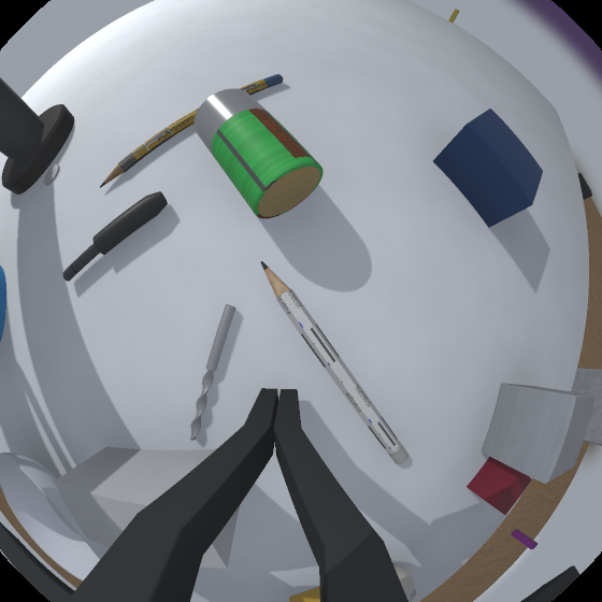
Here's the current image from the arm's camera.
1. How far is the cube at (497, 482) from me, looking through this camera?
The range from the camera to the cube at (497, 482) is 8.2cm.
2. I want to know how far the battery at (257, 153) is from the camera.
The camera sees the battery at (257, 153) at a depth of 7.5cm.
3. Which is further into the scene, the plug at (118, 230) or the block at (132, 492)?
Of the plug at (118, 230) and the block at (132, 492), the one farther from the camera is the plug.
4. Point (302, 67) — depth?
The camera sees point (302, 67) at a depth of 12.3cm.
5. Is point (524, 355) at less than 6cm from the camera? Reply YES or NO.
NO
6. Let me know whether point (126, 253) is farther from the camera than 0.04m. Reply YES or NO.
YES
